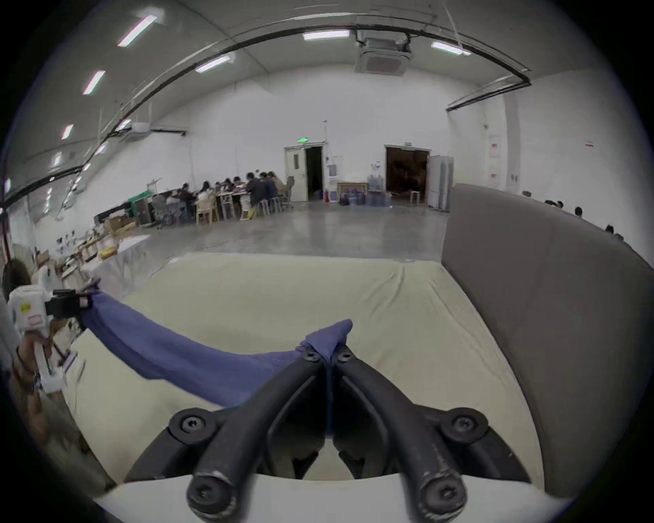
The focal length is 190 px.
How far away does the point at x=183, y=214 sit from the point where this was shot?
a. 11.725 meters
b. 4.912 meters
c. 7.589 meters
b
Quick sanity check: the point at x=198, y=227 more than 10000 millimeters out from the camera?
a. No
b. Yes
a
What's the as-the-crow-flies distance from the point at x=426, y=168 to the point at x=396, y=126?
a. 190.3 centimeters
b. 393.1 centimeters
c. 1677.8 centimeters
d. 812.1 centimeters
a
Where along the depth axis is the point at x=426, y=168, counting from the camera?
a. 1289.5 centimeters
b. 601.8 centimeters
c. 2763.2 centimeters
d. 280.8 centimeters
b
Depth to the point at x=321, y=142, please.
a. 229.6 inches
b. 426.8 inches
a
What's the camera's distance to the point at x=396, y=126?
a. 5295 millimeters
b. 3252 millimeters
a
